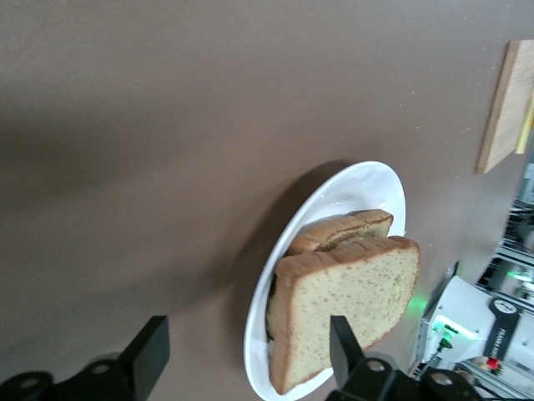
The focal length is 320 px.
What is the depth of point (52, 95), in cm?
12.8
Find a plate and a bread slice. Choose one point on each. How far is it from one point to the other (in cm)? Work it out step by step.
Plate: pixel (364, 185), depth ~ 28.2 cm
Bread slice: pixel (325, 234), depth ~ 25.4 cm
Difference across the image ~ 5.5 cm
Depth difference = 28.2 - 25.4 = 2.8 cm
Straight-line distance = sqrt(difference across the image**2 + depth difference**2) = sqrt(5.5**2 + 2.8**2) = 6.2 cm
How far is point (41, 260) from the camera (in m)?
0.141
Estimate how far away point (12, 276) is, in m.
0.135
